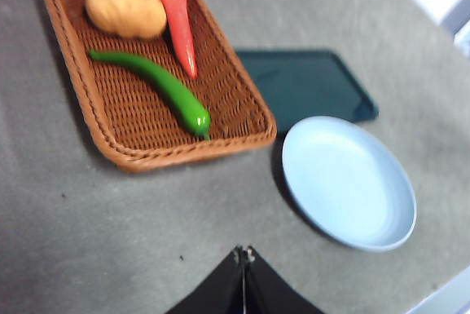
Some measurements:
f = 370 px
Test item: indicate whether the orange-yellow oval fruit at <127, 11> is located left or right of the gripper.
left
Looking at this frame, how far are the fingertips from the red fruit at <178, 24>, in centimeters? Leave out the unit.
41.3
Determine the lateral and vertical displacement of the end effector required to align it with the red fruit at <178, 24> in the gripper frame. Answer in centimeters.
left 8.2, up 9.6
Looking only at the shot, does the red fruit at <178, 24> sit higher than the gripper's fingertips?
yes
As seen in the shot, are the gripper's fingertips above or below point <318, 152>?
below
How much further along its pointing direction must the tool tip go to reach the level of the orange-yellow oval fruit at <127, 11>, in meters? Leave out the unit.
0.358
